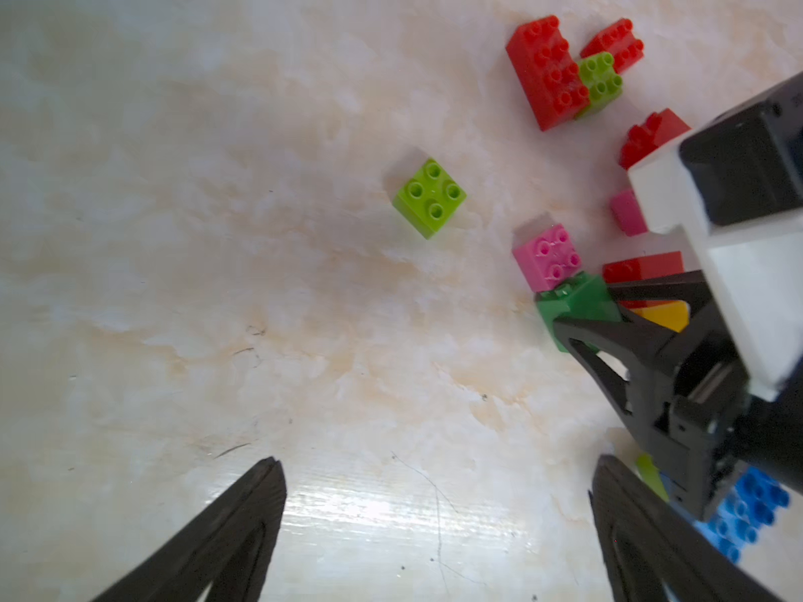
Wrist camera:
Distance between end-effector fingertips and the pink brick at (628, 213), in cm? Around 23.1cm, I'd say.
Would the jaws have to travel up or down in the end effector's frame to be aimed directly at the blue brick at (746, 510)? It's down.
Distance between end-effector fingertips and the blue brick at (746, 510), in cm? Around 21.2cm, I'd say.
